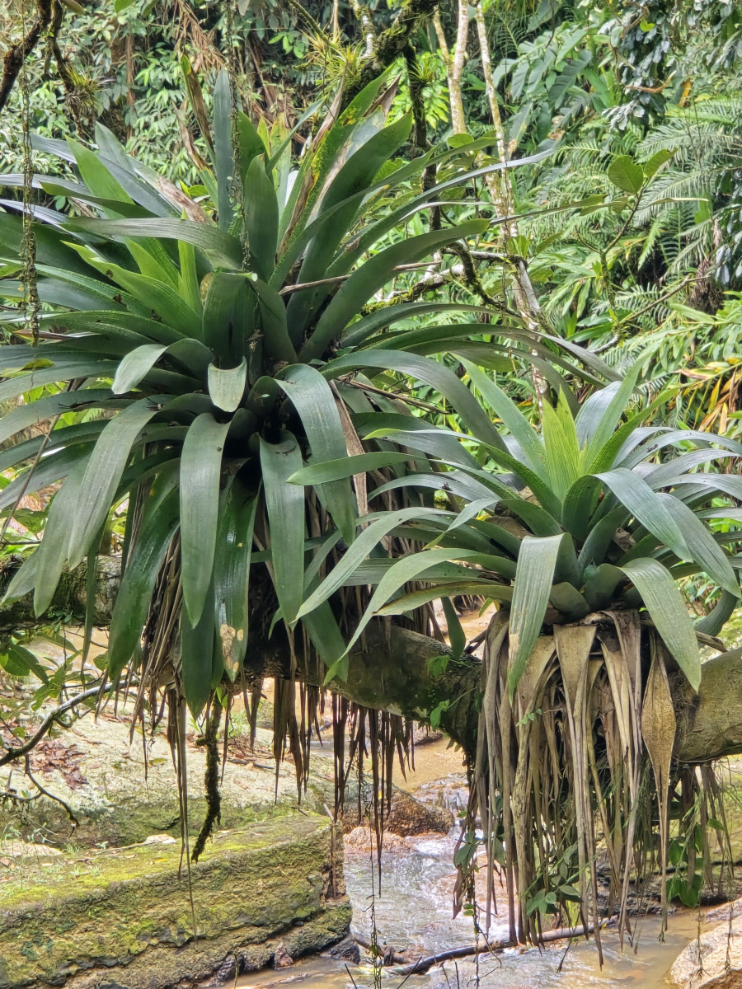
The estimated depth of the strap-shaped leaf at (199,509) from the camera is 2.06 metres.
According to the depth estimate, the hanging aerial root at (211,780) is 2.47 metres from the camera.
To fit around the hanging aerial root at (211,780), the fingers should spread 0.02 metres.
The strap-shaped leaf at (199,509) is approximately 0.05 metres in width.
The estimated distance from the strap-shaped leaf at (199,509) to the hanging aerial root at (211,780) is 0.63 metres.
